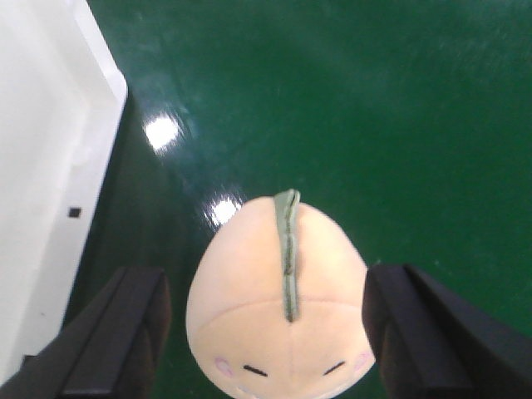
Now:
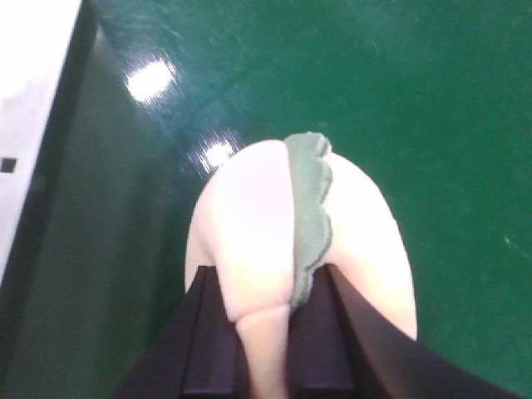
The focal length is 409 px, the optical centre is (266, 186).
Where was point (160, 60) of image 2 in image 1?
[182, 136]
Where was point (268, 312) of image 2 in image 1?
[266, 300]
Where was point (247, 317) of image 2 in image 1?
[254, 303]
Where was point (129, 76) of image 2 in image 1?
[163, 150]
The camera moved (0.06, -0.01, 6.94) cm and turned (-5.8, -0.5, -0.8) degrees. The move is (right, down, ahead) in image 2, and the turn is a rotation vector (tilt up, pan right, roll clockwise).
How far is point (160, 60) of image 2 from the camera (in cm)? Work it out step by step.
Same point in image 1: (182, 136)
Lens distortion: small
Without the rotation = (182, 136) rotated by (5.8, 0.5, 0.8) degrees = (185, 92)
Shift in y = 92 - 60 = 32 px
Pixels from centre = 92 - 186 = -94 px
Depth = (focal length × move down - pixels from centre × move ahead) / shift = (409 × (-0.01) - (-94) × 6.94) / 32 = (-4.09 - (-652.36)) / 32 = 648.27 / 32 = 20.3 cm
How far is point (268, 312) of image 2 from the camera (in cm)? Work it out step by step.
Same point in image 1: (266, 300)
Lens distortion: small
Without the rotation = (266, 300) rotated by (5.8, 0.5, 0.8) degrees = (268, 256)
Shift in y = 256 - 312 = -56 px
Pixels from centre = 256 - 186 = 70 px
Depth = (focal length × move down - pixels from centre × move ahead) / shift = (409 × (-0.01) - 70 × 6.94) / (-56) = (-4.09 - 485.8) / (-56) = -489.89 / (-56) = 8.7 cm
